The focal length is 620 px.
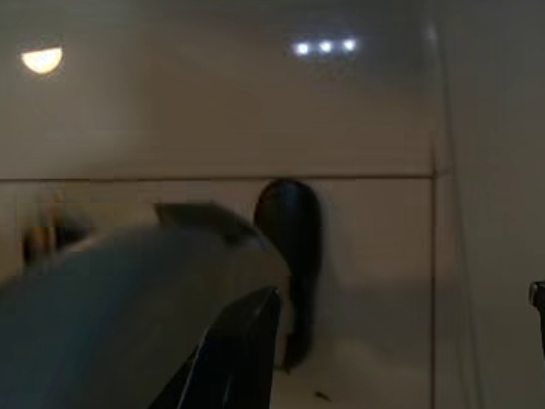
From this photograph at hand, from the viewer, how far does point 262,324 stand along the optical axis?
102 mm

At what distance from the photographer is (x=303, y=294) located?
640 millimetres

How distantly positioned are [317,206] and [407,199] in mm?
95

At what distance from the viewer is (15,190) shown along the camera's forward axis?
71.7 centimetres

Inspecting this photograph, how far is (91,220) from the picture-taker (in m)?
0.700

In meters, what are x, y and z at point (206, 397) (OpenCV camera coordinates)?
(-0.008, 0.025, 0.082)

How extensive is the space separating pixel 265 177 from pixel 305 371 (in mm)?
208

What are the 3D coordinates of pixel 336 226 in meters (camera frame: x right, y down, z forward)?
(0.068, 0.022, 0.632)

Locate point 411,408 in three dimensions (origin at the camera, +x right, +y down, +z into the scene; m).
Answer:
(0.143, 0.210, 0.621)

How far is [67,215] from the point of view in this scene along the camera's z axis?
0.703 metres

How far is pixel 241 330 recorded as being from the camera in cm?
9.4

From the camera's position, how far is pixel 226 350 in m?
0.090

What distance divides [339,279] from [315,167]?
119mm

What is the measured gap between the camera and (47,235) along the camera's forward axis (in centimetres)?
70.5

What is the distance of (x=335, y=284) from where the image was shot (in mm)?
633

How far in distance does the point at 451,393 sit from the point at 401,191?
0.695ft
